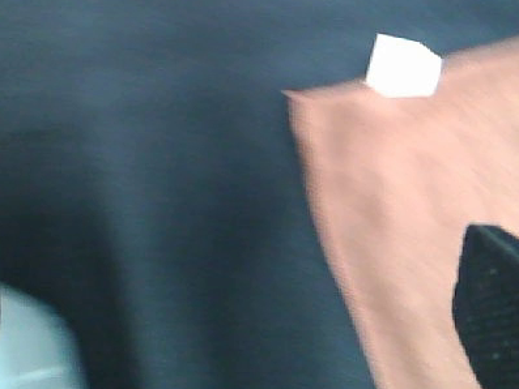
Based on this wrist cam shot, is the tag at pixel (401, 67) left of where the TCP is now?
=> no
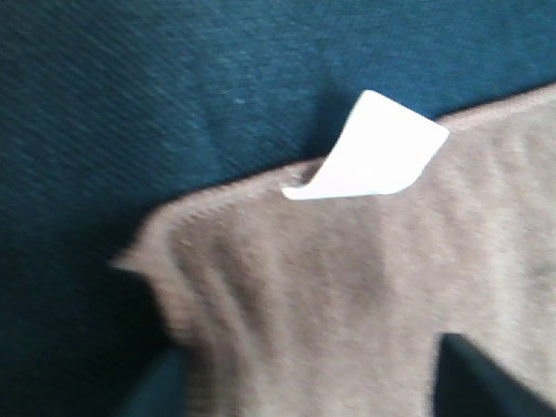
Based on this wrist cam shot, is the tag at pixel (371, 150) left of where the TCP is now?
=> no
